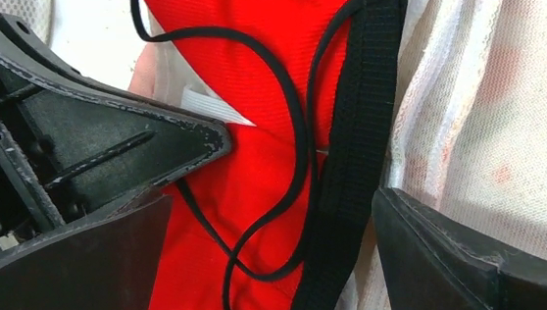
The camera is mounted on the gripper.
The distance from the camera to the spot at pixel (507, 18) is 13.9 centimetres.
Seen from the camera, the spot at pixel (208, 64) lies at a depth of 19.6 centimetres.
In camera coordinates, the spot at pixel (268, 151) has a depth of 18.6 centimetres.
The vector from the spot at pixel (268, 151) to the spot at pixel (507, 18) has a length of 10.3 centimetres.
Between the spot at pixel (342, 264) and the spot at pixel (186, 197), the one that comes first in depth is the spot at pixel (342, 264).
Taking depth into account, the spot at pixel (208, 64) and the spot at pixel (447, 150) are 11.2 centimetres apart.
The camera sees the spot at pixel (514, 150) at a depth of 14.1 centimetres.
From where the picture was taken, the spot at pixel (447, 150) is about 14.0 centimetres away.
